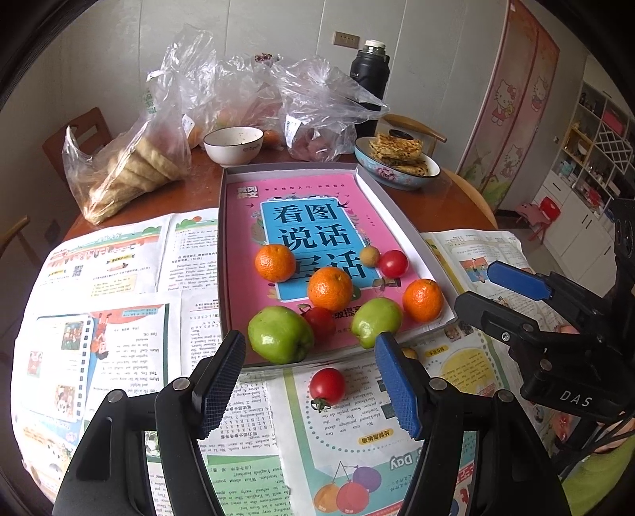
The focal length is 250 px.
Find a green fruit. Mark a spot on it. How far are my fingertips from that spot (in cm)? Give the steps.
Where the fingertips would meet: pixel (312, 335), depth ≈ 13.1 cm
Green fruit: pixel (280, 334), depth ≈ 16.2 cm
Forward = object depth - fingertip depth = 16.2 - 13.1 = 3.1 cm
Right of the fingertips ≈ -2.2 cm
Down from the fingertips ≈ 0.8 cm
Straight-line distance = sqrt(forward^2 + right^2 + down^2) = sqrt(3.1^2 + (-2.2)^2 + 0.8^2) = 3.9 cm
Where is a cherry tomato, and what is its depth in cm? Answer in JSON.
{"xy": [326, 386], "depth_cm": 16.8}
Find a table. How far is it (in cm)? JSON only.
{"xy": [191, 191], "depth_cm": 35.8}
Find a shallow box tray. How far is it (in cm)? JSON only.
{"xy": [397, 222], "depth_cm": 31.4}
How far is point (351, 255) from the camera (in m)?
0.281
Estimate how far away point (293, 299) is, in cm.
23.4
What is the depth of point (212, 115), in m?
0.385
